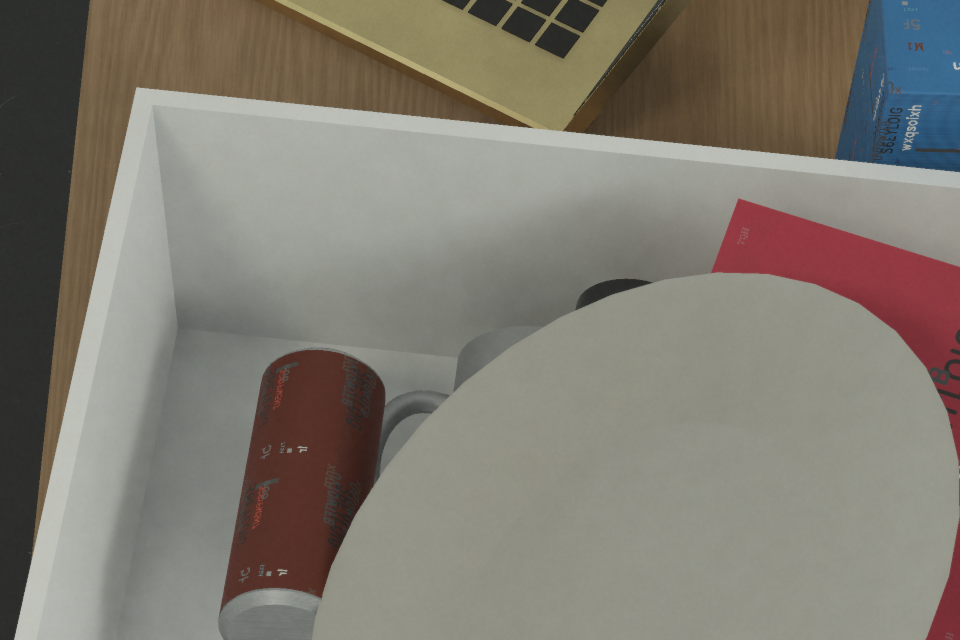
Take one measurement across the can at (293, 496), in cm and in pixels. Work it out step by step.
Physical size ~ 4.9 cm
Opposite edges: (242, 487), (359, 508)
Size in the image = sqrt((359 - 242)**2 + (508 - 487)**2) = 119 px
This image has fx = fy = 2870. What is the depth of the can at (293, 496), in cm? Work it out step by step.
Depth = focal length * physical size / size in the image = 2870 * 4.9 / 119 = 118.2 cm
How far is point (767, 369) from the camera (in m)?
1.082
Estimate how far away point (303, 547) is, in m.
1.126
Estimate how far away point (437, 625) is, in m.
1.098
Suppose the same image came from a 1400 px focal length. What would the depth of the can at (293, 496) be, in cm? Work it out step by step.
Depth = focal length * physical size / size in the image = 1400 * 4.9 / 119 = 57.6 cm
